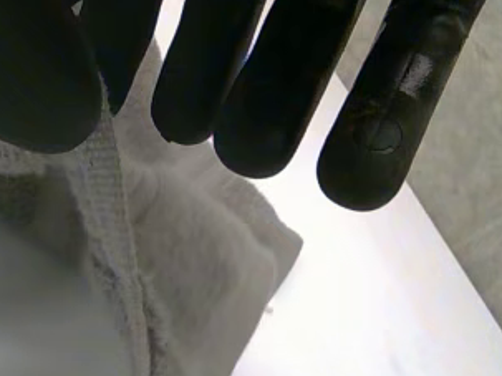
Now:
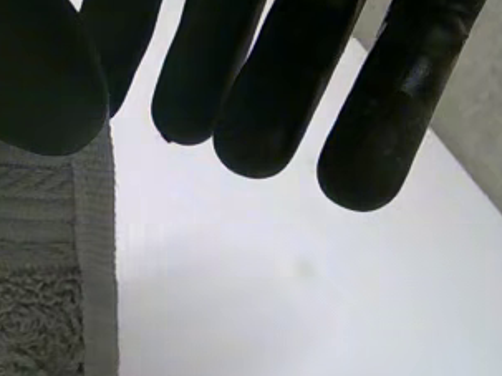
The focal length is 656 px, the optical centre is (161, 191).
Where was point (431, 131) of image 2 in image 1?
out of view
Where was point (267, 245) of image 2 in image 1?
out of view
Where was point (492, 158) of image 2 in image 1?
out of view
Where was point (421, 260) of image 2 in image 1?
out of view
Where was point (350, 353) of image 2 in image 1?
out of view
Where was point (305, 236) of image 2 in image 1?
out of view
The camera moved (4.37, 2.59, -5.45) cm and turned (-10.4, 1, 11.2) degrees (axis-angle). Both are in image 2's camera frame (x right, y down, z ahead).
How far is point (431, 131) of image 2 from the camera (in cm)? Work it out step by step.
In image 1: out of view, so can't triangulate
Depth ≈ 70.2 cm
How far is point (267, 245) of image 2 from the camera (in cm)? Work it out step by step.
In image 1: out of view, so can't triangulate
Depth ≈ 41.3 cm
